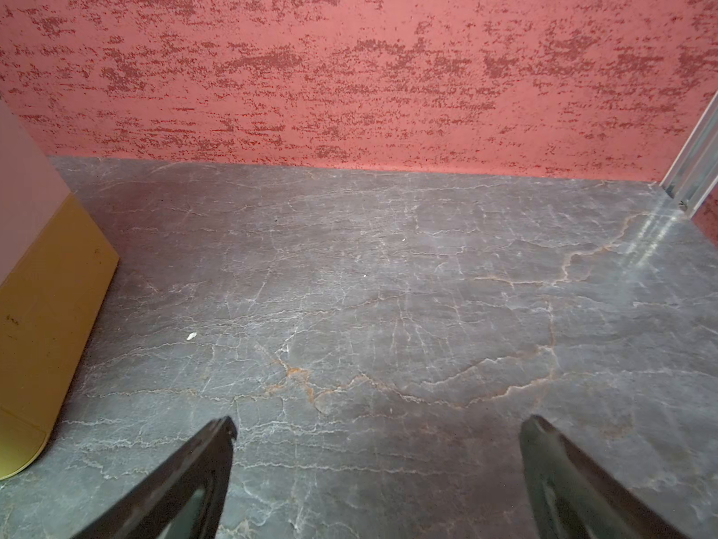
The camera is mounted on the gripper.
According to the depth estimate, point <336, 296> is 267 mm from the camera.
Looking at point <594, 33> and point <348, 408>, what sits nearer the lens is point <348, 408>.
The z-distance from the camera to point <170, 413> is 207 mm.
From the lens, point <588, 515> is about 64 mm away.
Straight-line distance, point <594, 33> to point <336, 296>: 374 mm.
